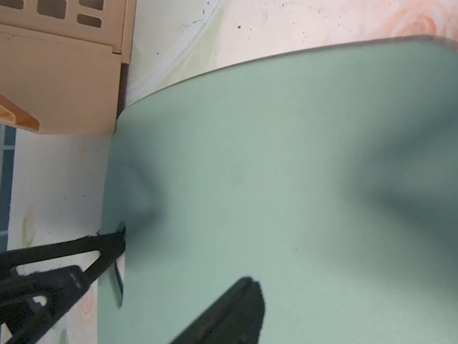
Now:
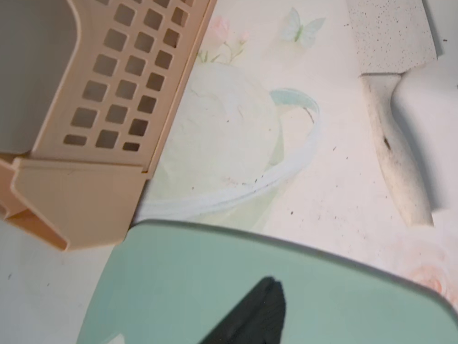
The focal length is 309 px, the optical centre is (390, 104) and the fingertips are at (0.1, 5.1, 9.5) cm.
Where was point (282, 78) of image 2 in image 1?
out of view
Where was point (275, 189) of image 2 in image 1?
[220, 10]
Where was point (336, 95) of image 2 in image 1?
out of view
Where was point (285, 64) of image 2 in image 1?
out of view
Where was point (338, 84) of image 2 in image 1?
out of view
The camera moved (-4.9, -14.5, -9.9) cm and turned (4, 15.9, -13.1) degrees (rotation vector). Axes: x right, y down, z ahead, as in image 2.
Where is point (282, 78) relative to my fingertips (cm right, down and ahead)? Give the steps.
In image 1: out of view, so can't triangulate
Depth: about 29.3 cm
Right of the camera: about -10.2 cm
Down from the camera: about -2.3 cm
Offset = (right, down, depth) - fingertips = (-10.2, -2.3, 29.3) - (0.1, 5.1, 9.5) = (-10.3, -7.4, 19.8) cm
Between the fingers? no
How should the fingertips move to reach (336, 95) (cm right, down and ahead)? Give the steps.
In image 1: out of view, so can't triangulate
Depth: about 27.7 cm
Right of the camera = (x - centre x) * depth / focal length = (336 - 390) * 27.7 / 309 = -4.8 cm
Down from the camera = (y - centre y) * depth / focal length = (95 - 104) * 27.7 / 309 = -0.8 cm
Offset = (right, down, depth) - fingertips = (-4.8, -0.8, 27.7) - (0.1, 5.1, 9.5) = (-4.9, -5.9, 18.2) cm
Between the fingers? no
